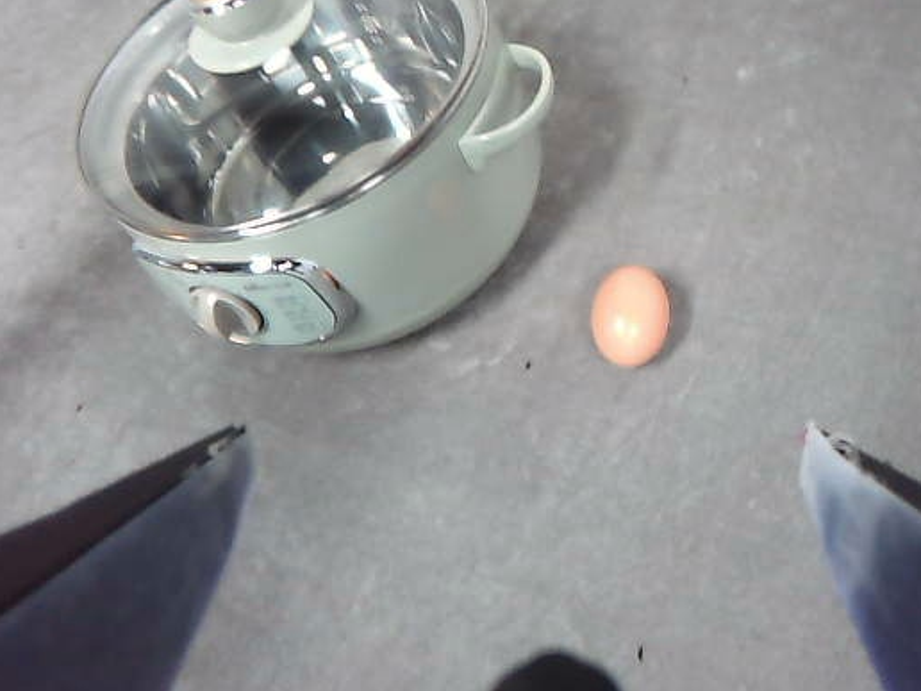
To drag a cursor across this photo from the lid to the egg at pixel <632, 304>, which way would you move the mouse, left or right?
right

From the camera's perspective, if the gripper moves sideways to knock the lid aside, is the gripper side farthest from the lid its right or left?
right

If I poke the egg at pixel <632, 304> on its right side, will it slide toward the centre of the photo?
yes

